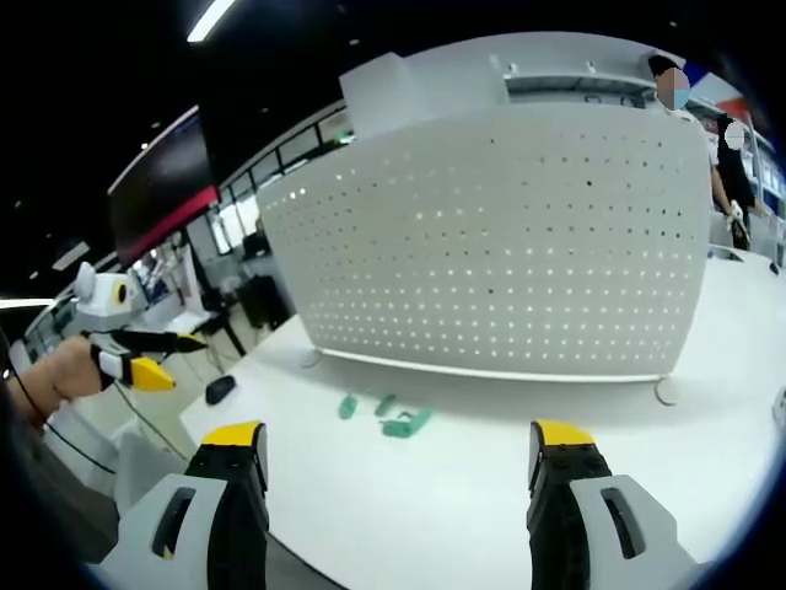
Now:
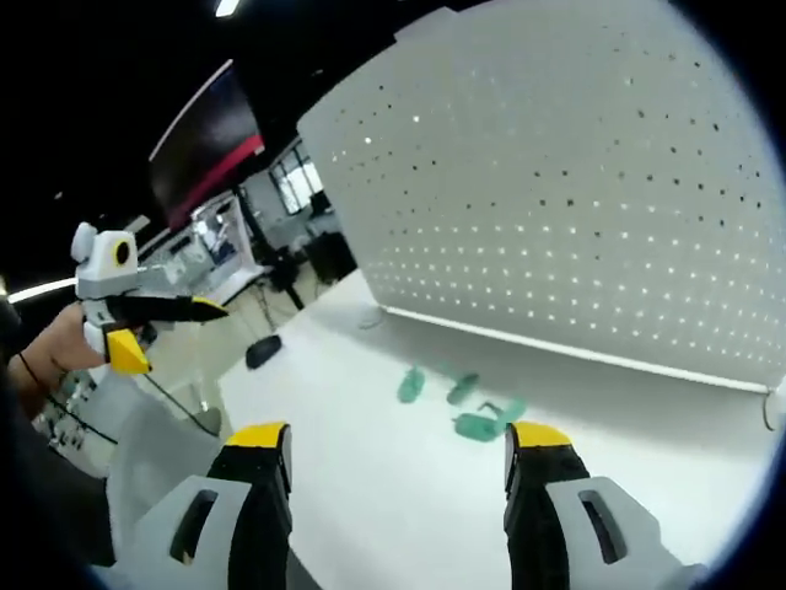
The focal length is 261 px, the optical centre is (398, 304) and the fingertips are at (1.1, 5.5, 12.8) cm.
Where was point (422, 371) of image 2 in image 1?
[355, 396]
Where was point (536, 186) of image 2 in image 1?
[460, 241]
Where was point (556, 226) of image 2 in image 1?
[477, 270]
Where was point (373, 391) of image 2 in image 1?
[318, 414]
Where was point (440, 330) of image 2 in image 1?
[368, 365]
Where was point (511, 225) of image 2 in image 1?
[435, 270]
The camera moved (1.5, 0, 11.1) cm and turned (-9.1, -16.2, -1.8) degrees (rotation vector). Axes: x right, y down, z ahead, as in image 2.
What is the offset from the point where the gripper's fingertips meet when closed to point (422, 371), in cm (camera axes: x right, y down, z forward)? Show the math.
In image 1: (355, 396)
Lens distortion: too large to triangulate
Depth by eye ≈ 33.0 cm
Right of the camera ≈ 3.2 cm
Down from the camera ≈ 8.7 cm
From the fingertips = (right, down, depth) - fingertips = (3.2, 8.7, 33.0) - (1.1, 5.5, 12.8) = (2.1, 3.2, 20.2) cm
Would closing now pinch that exact spot? no
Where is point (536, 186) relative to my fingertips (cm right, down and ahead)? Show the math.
In image 1: (460, 241)
Lens distortion: too large to triangulate
Depth by eye ≈ 18.5 cm
Right of the camera ≈ 11.9 cm
Down from the camera ≈ -10.2 cm
From the fingertips = (right, down, depth) - fingertips = (11.9, -10.2, 18.5) - (1.1, 5.5, 12.8) = (10.8, -15.7, 5.7) cm
Would closing now pinch that exact spot? no
